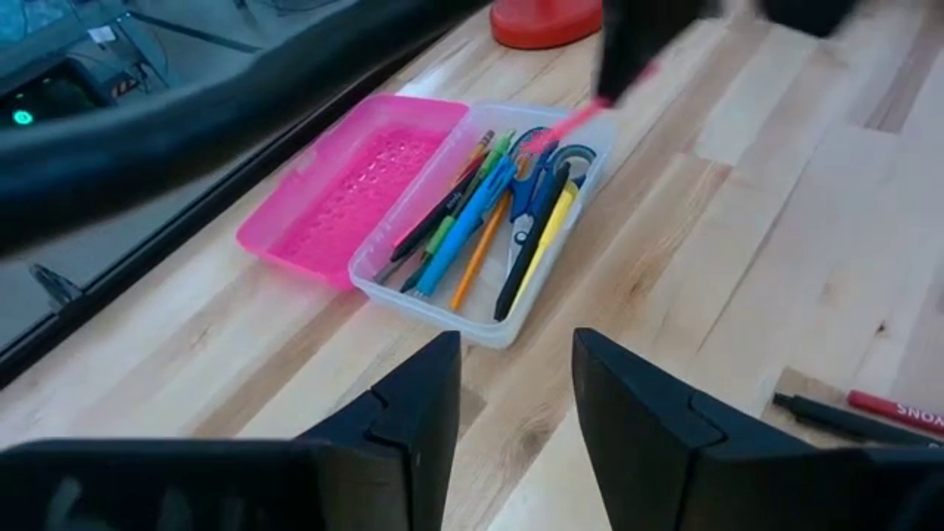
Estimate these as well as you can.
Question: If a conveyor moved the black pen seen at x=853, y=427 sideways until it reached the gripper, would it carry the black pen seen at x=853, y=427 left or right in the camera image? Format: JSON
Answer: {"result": "left"}

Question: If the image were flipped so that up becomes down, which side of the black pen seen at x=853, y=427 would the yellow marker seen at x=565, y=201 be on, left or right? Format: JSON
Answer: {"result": "left"}

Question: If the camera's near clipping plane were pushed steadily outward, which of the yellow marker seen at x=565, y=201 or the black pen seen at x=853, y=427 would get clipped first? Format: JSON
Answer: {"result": "the black pen"}

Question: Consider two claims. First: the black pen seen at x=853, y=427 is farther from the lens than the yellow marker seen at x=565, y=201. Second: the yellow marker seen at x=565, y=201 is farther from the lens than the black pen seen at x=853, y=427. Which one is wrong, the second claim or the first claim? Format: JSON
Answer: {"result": "the first claim"}

